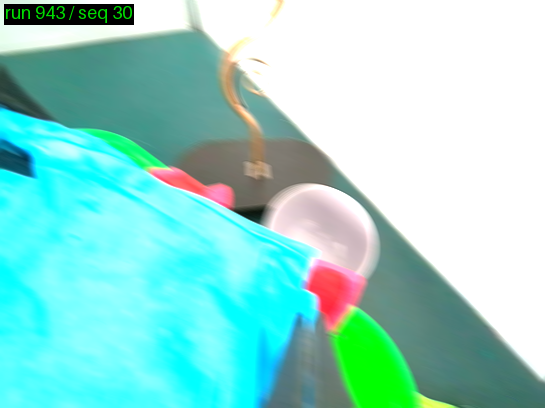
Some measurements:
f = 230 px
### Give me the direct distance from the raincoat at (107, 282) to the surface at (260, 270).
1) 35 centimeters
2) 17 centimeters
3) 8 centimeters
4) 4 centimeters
3

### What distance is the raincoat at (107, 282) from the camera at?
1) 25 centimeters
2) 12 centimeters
2

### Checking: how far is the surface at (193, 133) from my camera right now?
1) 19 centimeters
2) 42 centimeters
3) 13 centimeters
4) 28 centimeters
2

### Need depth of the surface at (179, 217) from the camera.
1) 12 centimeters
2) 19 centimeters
1

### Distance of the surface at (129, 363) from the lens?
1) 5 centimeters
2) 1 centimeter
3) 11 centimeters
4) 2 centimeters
3

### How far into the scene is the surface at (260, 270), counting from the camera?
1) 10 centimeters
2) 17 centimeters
1

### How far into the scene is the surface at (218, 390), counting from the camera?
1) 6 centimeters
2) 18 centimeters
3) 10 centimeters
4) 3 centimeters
3

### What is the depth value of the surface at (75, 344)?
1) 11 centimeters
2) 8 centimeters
1

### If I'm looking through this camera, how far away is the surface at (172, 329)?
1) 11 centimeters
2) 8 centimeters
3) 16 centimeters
1

